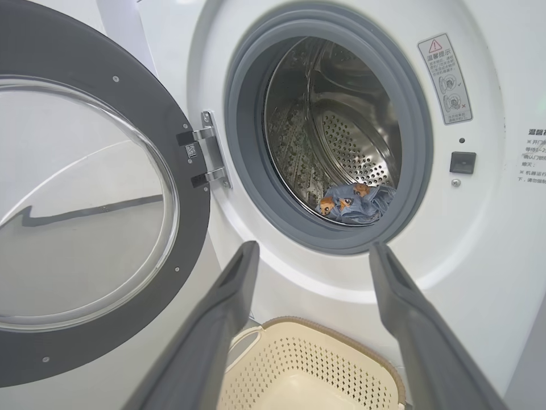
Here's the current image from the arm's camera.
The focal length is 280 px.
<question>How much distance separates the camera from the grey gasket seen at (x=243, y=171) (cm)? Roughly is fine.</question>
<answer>Around 49 cm.</answer>
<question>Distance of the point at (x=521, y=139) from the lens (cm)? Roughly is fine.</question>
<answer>20 cm or so.</answer>
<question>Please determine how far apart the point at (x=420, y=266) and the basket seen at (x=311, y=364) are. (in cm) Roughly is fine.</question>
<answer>About 33 cm.</answer>
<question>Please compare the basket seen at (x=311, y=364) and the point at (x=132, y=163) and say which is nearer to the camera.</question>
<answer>Should be the point at (x=132, y=163).</answer>
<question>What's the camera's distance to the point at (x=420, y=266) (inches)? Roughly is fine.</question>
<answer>Somewhere near 13 in.</answer>
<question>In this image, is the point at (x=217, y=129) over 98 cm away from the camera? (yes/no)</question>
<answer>No.</answer>
